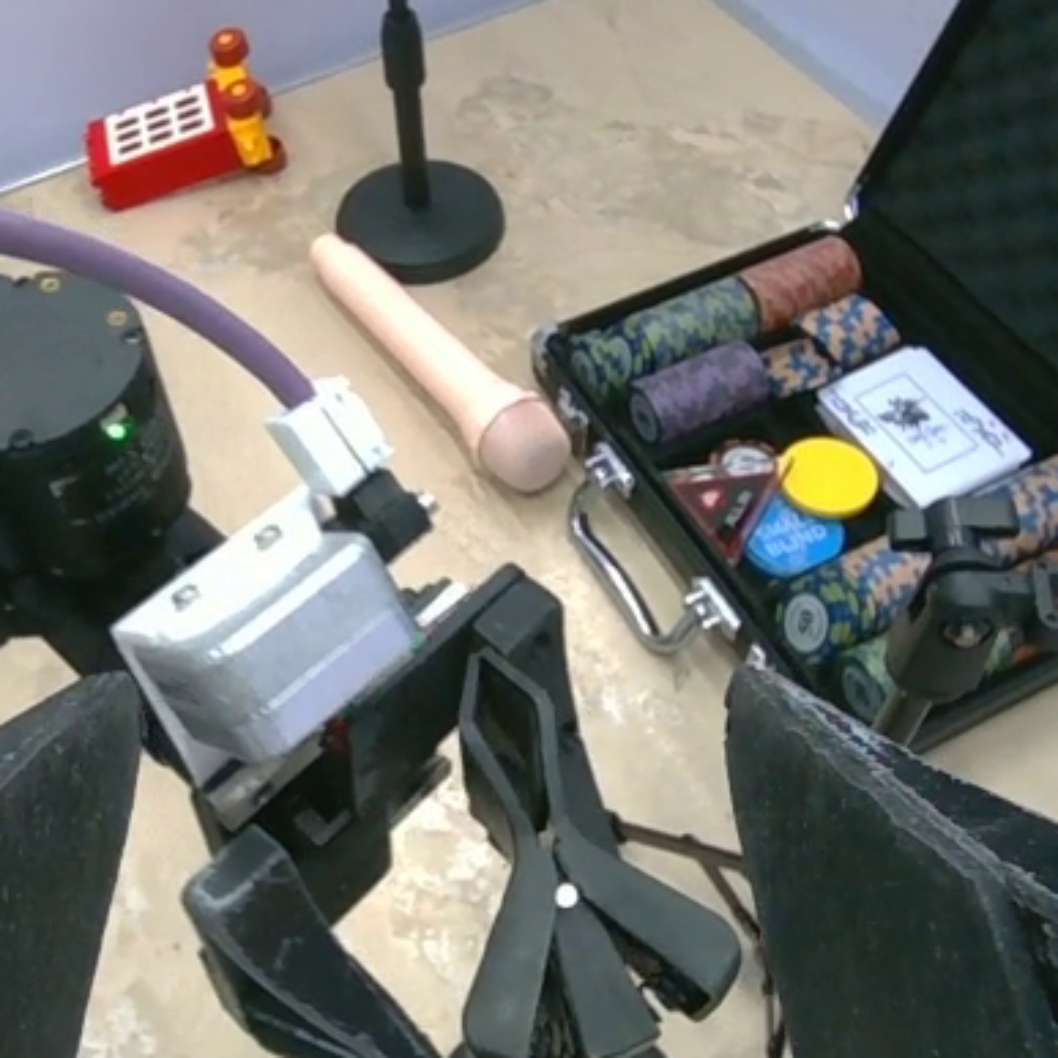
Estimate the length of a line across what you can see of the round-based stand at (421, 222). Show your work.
Physical size ≈ 10.7 cm
Endpoints: (337, 222), (504, 222)
Size in the image = 504 - 337 = 167 px
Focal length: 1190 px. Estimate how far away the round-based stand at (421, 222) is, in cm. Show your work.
Depth = focal length · physical size / size in the image = 1190 · 10.7 / 167 = 76.2 cm
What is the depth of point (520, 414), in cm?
61.9
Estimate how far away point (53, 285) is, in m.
0.275
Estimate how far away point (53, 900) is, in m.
0.116
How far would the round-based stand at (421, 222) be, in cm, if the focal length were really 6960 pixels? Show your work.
Depth = focal length · physical size / size in the image = 6960 · 10.7 / 167 = 445.9 cm
